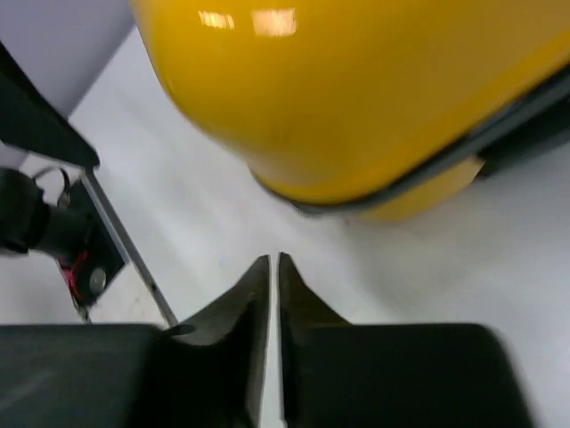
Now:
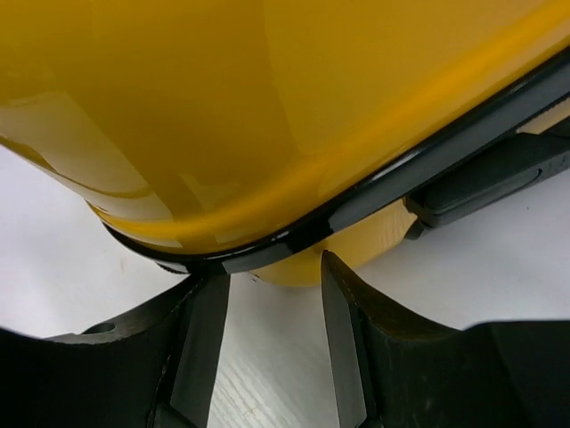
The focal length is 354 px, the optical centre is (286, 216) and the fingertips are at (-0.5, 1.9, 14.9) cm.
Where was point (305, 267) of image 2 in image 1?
[394, 210]
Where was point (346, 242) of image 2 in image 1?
[424, 191]
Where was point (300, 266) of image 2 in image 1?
[390, 210]
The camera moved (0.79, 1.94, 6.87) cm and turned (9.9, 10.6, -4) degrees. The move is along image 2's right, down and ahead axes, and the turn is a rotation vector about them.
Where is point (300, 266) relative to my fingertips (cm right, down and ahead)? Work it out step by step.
Match in image 1: (390, 210)
Lens distortion: too large to triangulate
Depth: about 16.0 cm
Right of the camera = (x - centre x) * depth / focal length = (300 - 286) * 16.0 / 354 = 0.6 cm
Down from the camera = (y - centre y) * depth / focal length = (266 - 216) * 16.0 / 354 = 2.3 cm
From the fingertips = (right, down, depth) - fingertips = (0.6, 2.3, 16.0) - (-0.5, 1.9, 14.9) = (1.1, 0.4, 1.1) cm
Is that point where the fingertips would close? maybe
